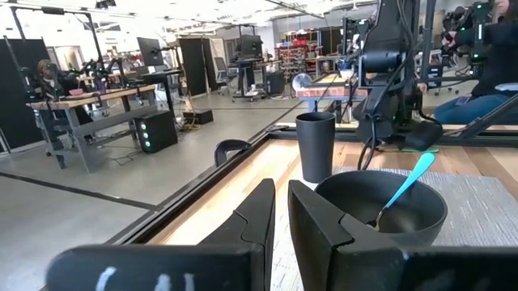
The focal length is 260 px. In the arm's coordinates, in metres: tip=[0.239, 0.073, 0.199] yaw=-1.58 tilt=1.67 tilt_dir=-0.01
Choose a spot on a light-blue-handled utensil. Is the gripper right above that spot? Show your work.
Light-blue-handled utensil: pixel (418, 169)
Going straight down, the gripper lands: below the image
Gap right in the image ≈ 0.189 m
Gap up in the image ≈ 0.227 m
Image right, in the arm's axes = (cos(yaw), sin(yaw)) = (cos(-1.58), sin(-1.58)) = (-0.009, -1.000)
Image up, in the arm's axes = (-sin(yaw), cos(yaw)) = (1.000, -0.009)
Move = gap right × image right + gap up × image up = 0.189 × (-0.009, -1.000) + 0.227 × (1.000, -0.009) = (0.225, -0.191) m
Goal = tip + move = (0.239, 0.073) + (0.225, -0.191) = (0.464, -0.118) m
Distance to move = √(0.225² + (-0.191)²) = 0.295 m
Lined up (within 0.02 m)? 0.295 ≥ 0.02, so no
